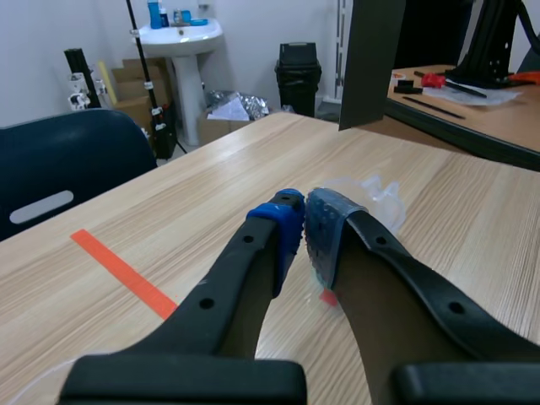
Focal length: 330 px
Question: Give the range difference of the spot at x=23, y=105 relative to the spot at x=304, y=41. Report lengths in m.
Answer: -0.7 m

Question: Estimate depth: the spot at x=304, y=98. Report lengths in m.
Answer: 2.4 m

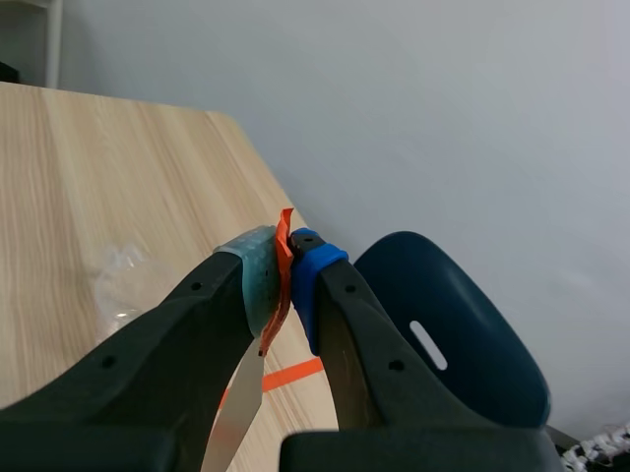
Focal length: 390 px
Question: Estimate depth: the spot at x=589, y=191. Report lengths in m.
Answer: 1.1 m

